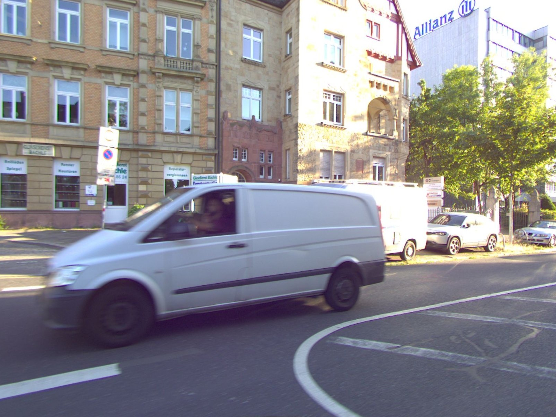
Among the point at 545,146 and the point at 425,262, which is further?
the point at 545,146

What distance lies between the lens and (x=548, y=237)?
17563 mm

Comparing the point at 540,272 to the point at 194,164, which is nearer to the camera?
the point at 540,272

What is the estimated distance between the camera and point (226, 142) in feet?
64.2

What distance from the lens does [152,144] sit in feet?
59.7

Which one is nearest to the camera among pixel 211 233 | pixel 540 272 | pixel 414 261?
pixel 211 233

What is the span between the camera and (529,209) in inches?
1058

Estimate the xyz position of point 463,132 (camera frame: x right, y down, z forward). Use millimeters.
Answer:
(9076, -3578, 16931)

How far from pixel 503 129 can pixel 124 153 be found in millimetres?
18583

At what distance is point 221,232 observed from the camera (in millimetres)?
4288

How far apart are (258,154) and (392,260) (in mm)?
15646

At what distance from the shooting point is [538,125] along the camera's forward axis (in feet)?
54.7

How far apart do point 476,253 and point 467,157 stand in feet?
61.0

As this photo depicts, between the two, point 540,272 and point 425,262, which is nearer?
point 540,272

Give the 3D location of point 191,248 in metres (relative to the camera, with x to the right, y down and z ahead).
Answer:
(-1.03, 0.46, 4.07)

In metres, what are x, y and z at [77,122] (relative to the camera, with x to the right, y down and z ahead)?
(-10.13, -4.17, 17.18)

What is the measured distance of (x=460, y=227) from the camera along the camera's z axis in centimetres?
1377

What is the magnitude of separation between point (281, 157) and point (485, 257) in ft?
41.1

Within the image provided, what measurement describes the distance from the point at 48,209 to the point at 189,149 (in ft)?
24.6

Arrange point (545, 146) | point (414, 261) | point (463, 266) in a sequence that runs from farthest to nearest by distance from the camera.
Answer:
point (545, 146)
point (414, 261)
point (463, 266)

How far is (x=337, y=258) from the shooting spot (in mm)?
5179

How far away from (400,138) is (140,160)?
63.4 ft

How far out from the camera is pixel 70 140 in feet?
56.1
